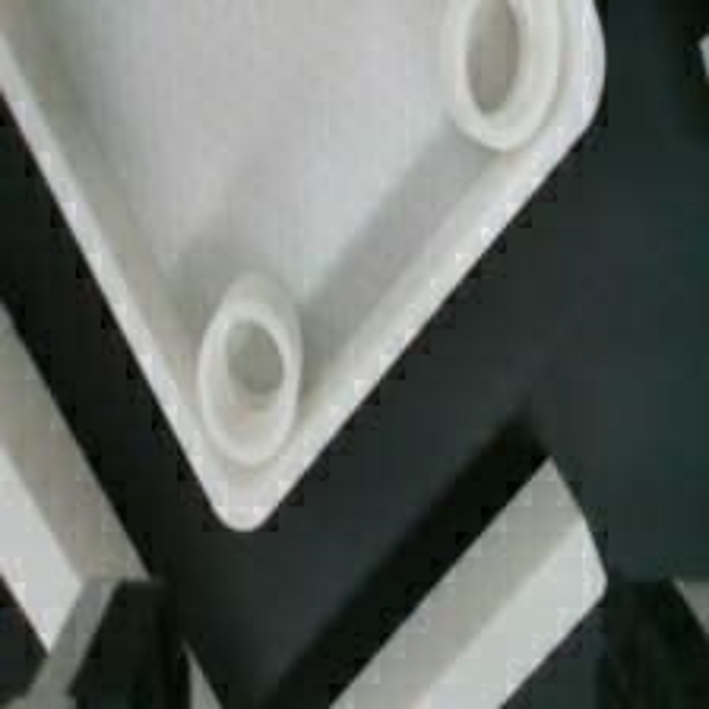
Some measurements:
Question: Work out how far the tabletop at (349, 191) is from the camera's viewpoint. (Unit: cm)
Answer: 18.5 centimetres.

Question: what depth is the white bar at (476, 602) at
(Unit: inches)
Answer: 7.4 inches.

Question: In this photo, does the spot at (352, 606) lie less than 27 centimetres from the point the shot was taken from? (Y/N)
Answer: Y.

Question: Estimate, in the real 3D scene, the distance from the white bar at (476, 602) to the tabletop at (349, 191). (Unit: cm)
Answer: 9.9 centimetres.

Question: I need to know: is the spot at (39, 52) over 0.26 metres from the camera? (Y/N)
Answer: N.

